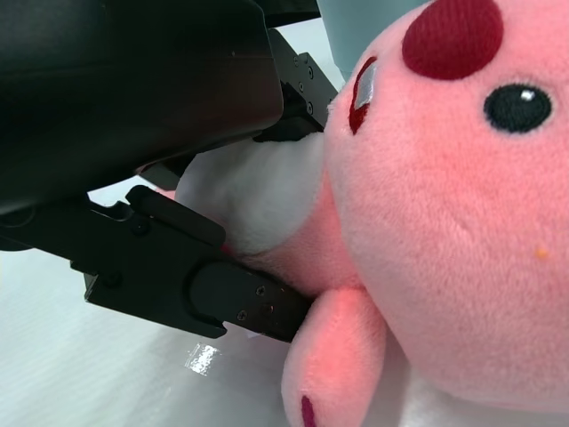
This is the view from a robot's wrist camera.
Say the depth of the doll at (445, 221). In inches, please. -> It's 2.5 inches away.
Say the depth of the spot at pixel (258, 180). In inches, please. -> It's 4.1 inches away.
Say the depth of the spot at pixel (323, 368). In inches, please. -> It's 3.3 inches away.
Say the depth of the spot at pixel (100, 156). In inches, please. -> It's 2.5 inches away.
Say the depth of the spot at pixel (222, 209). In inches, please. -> It's 4.1 inches away.
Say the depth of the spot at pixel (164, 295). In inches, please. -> It's 3.3 inches away.
